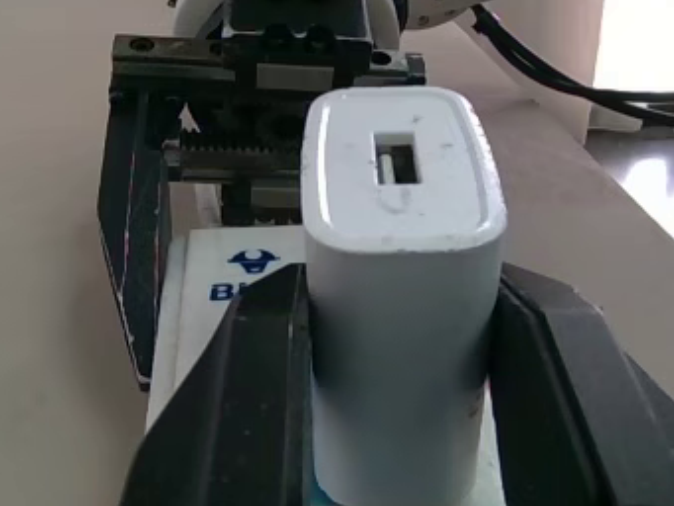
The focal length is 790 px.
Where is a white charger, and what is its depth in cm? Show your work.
Pixel: (404, 210)
Edges: (313, 303), (496, 294)
Apparent span = √((496 − 313)² + (303 − 294)²) = 183 px
Physical span ≈ 2.1 cm
Depth = focal length × physical span ÷ apparent span = 790 × 2.1 ÷ 183 = 9.1 cm
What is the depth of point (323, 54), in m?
0.188
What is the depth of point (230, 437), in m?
0.067
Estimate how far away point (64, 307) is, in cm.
20.6
